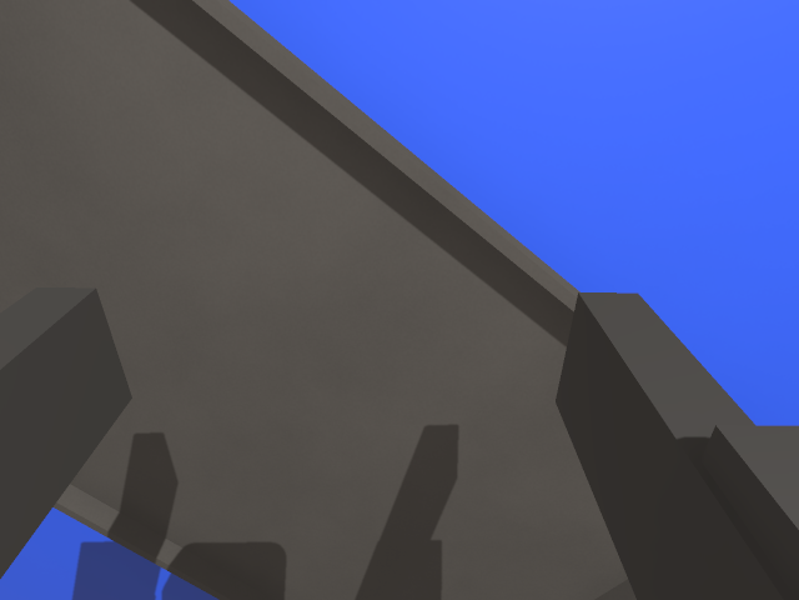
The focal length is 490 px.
How far from the tips of my gripper is the tray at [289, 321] in cm? 6.3
Tell me the horizontal and vertical moves to align the end effector with the point at [426, 529]. (in cm) right 2.0; down 10.7
Is the tool tip closer to the point at [376, 221] or the point at [400, 534]? point at [376, 221]
how far ahead along the gripper direction is the point at [426, 529]
(in cm) 4.2
